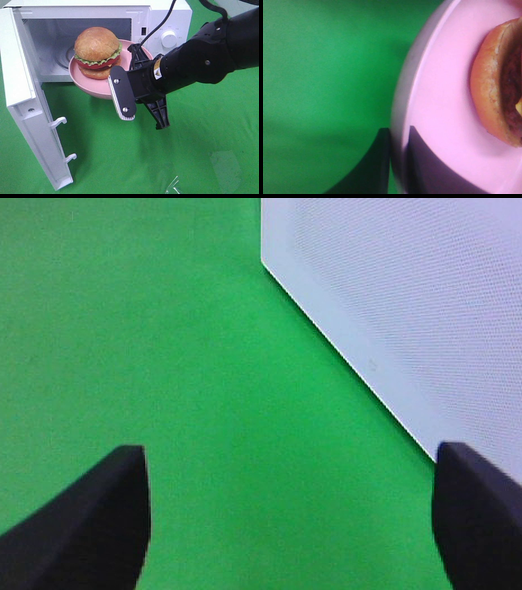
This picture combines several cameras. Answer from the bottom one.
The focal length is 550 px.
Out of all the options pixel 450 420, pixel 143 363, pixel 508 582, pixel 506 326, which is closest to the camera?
pixel 508 582

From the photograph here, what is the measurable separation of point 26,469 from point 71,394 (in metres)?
0.069

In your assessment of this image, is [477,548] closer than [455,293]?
Yes

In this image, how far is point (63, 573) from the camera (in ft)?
0.271

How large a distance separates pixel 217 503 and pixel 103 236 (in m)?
0.331

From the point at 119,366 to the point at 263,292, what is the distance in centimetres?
14.7

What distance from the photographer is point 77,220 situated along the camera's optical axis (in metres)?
0.600

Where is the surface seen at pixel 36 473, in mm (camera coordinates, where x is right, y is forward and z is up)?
(-160, 417, -55)

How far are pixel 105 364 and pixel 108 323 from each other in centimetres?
4.7

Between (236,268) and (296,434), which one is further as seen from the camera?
(236,268)

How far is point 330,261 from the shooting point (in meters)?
0.405

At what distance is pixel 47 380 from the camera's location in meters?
0.469

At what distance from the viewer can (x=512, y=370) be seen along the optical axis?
0.931ft

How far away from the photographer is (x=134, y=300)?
1.707 feet

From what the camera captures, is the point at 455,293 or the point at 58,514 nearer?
the point at 58,514

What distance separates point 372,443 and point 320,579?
10.6 cm

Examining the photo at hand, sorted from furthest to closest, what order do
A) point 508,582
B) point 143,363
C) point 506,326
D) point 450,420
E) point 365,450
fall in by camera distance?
point 143,363
point 365,450
point 450,420
point 506,326
point 508,582

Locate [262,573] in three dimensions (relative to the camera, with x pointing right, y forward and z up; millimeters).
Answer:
(2, 364, -112)

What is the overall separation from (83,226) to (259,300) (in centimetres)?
22.4

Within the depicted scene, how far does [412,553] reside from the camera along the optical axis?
365mm

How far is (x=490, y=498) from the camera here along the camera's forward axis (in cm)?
9.4

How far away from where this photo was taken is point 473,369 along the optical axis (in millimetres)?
313

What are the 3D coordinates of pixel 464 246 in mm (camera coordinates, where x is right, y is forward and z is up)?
(105, 277, 76)
